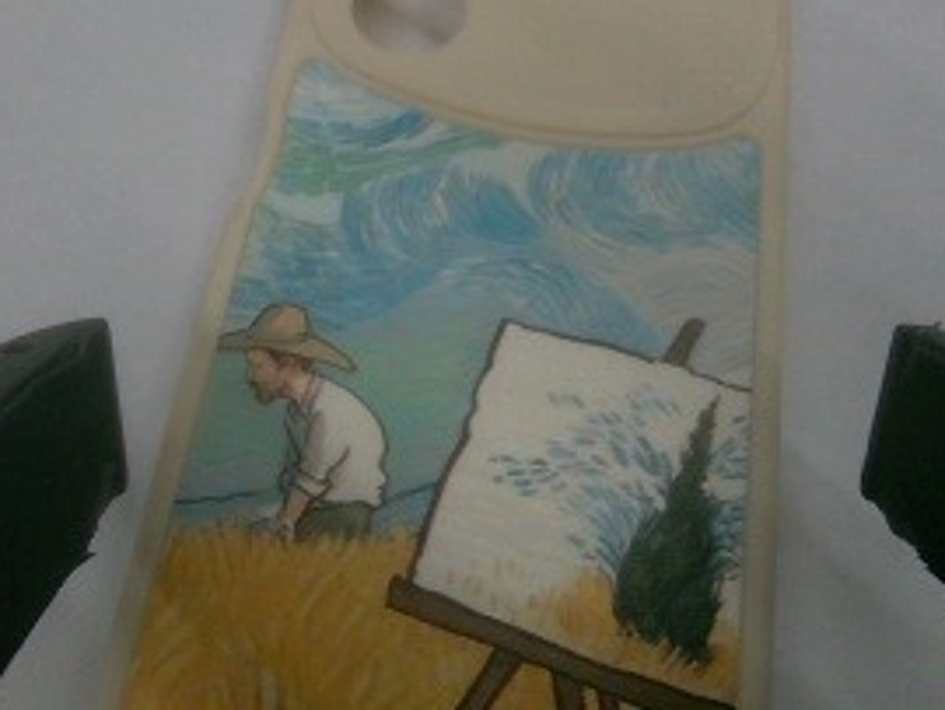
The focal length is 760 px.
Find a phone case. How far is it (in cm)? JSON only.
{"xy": [460, 529], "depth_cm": 9.3}
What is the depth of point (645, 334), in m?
0.103
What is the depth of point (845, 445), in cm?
11.2
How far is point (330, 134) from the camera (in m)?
0.112
